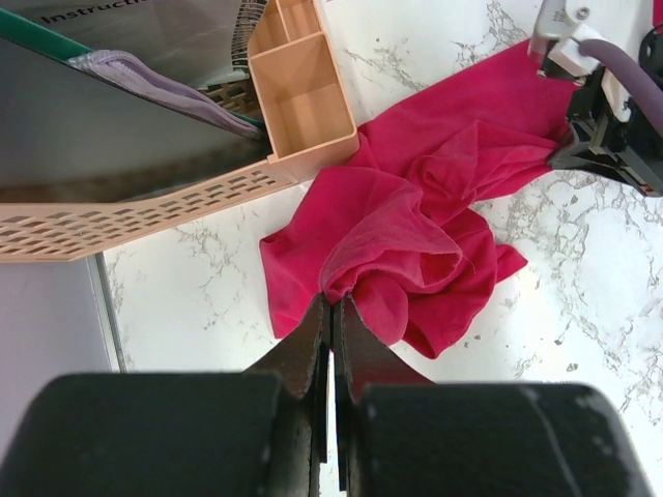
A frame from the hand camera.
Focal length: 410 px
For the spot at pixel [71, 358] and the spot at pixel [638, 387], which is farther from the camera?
spot at pixel [71, 358]
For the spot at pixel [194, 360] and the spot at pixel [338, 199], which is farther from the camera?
spot at pixel [194, 360]
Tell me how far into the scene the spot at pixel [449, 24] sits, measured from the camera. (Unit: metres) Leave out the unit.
0.378
